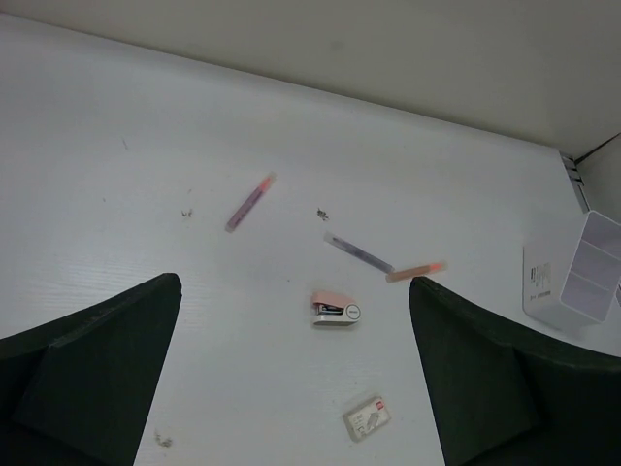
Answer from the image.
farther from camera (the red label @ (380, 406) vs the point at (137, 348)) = The red label @ (380, 406)
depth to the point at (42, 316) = 409 millimeters
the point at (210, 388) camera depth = 434 millimeters
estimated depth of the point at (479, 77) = 686 millimeters
